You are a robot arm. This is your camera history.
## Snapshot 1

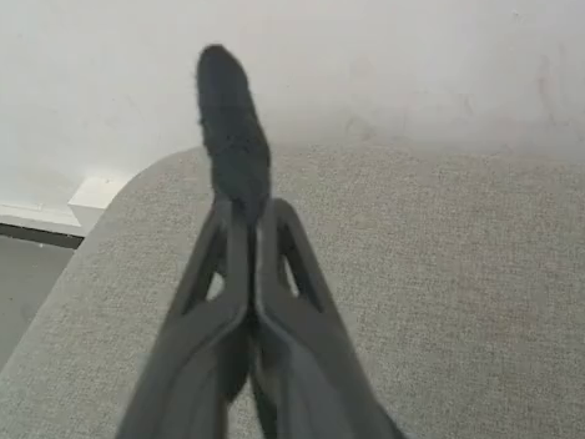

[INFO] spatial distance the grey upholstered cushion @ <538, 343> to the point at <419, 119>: 23.9 centimeters.
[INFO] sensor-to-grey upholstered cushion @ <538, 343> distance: 31.8 centimeters.
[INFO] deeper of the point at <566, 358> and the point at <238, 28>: The point at <238, 28>.
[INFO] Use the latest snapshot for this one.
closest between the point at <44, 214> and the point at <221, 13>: The point at <221, 13>.
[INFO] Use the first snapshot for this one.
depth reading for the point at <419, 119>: 50.9 centimeters.
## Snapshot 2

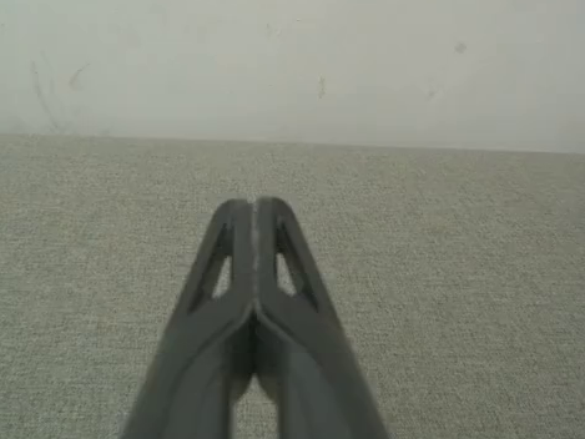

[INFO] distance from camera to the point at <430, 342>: 28.2 centimeters.
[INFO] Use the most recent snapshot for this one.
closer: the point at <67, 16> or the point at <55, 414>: The point at <55, 414>.
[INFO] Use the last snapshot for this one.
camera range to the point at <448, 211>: 37.4 centimeters.
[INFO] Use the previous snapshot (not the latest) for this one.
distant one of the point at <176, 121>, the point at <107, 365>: The point at <176, 121>.
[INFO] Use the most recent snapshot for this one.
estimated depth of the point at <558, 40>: 55.8 centimeters.
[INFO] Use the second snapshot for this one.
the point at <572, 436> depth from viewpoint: 25.0 centimeters.
